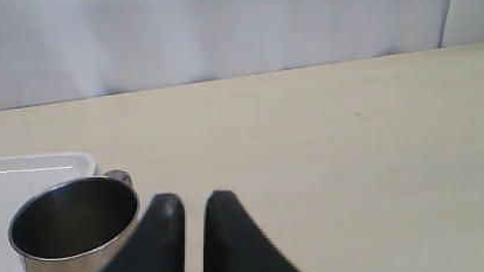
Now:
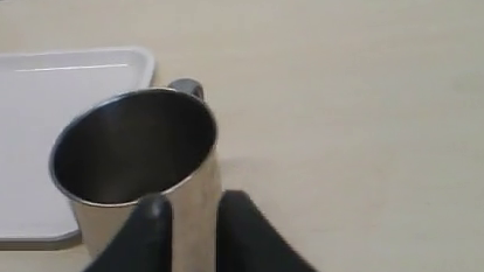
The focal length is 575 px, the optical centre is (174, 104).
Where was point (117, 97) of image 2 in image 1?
[64, 183]
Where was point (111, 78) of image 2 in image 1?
[57, 178]
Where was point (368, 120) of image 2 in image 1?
[261, 205]
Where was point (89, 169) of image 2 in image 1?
[39, 241]
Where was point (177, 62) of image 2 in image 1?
[113, 164]
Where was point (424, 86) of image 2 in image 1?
[304, 179]
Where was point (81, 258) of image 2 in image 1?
out of view
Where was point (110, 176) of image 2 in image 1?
[55, 249]
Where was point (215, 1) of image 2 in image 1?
[146, 115]
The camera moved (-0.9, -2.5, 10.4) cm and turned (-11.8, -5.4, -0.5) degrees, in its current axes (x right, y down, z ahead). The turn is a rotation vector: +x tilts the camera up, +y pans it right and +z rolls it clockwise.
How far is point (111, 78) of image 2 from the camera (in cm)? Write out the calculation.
Match in image 1: (57, 178)
Lens distortion: small
With the camera's turn undone = (57, 178) rotated by (11.8, 5.4, 0.5) degrees = (113, 58)
Parallax in y = 58 - 78 = -20 px
Pixels from centre = 58 - 104 = -46 px
Depth = (focal length * move down - pixels from centre * move ahead) / parallax = (575 * (-2.5) - (-46) * 10.4) / (-20) = (-1437.5 - (-478.4)) / (-20) = -959.1 / (-20) = 48.0 cm
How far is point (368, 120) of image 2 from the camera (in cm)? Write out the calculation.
Match in image 1: (261, 205)
Lens distortion: small
With the camera's turn undone = (261, 205) rotated by (11.8, 5.4, 0.5) degrees = (315, 87)
Parallax in x = 315 - 368 = -53 px
Pixels from centre = 315 - 174 = 141 px
Depth = (focal length * move right - pixels from centre * move ahead) / parallax = (575 * (-0.9) - 141 * 10.4) / (-53) = (-517.5 - 1466.4) / (-53) = -1983.9 / (-53) = 37.4 cm
